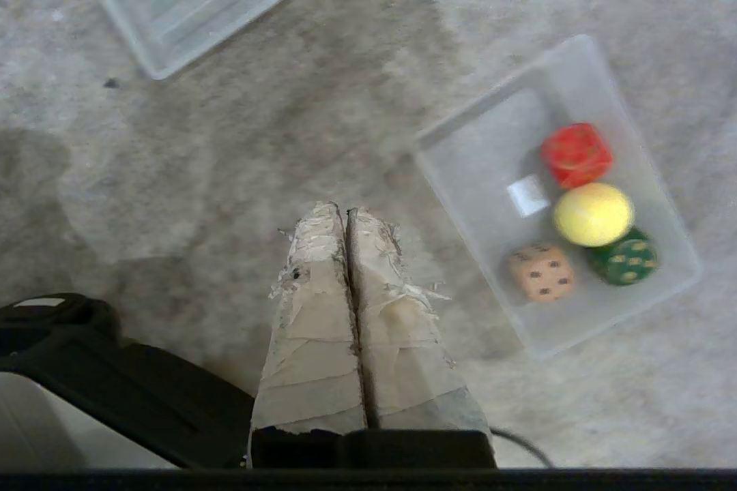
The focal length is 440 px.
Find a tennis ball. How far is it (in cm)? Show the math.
Position in the image: (593, 213)
Edge pixels: (584, 185), (603, 244)
Apparent size = sqrt((603 - 584)**2 + (244 - 185)**2) = 62 px
Physical size ~ 6.2 cm
Distance = focal length * physical size / apparent size = 440 * 6.2 / 62 = 44.0 cm
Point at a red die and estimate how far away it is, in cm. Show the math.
Position in the image: (574, 152)
Edge pixels: (559, 128), (592, 181)
Apparent size = sqrt((592 - 559)**2 + (181 - 128)**2) = 62 px
Physical size ~ 6.3 cm
Distance = focal length * physical size / apparent size = 440 * 6.3 / 62 = 44.7 cm
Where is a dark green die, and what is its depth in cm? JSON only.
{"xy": [623, 261], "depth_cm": 44.3}
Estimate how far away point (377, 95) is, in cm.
47.0
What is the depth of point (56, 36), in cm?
47.9
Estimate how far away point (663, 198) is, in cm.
40.9
